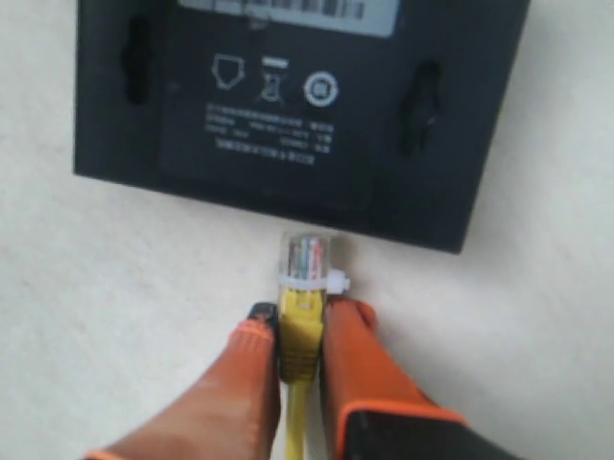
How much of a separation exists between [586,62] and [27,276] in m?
0.153

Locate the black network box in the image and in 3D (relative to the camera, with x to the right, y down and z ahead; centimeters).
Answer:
[288, 115], at (-0.3, -1.9, 9.4)

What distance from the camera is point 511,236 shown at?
0.110 meters

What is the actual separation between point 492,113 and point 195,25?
2.33 inches

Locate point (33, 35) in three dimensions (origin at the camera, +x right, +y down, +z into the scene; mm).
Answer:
(-68, -44, 120)

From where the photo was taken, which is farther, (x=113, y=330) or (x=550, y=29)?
(x=113, y=330)

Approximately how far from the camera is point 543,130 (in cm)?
10.5

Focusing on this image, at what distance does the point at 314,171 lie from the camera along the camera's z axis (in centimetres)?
9.6

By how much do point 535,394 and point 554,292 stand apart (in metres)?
0.027

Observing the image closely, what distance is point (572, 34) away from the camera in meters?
0.100

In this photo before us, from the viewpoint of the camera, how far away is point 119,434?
0.146 metres

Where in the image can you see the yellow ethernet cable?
[297,382]

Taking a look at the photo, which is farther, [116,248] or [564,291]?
[116,248]

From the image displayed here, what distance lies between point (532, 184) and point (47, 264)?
13.0cm

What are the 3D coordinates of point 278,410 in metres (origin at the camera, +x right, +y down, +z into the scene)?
(-0.007, 0.049, 0.116)

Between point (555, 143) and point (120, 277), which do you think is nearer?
point (555, 143)

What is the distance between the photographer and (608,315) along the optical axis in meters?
0.110

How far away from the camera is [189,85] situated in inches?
3.77

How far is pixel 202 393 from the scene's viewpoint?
76 millimetres
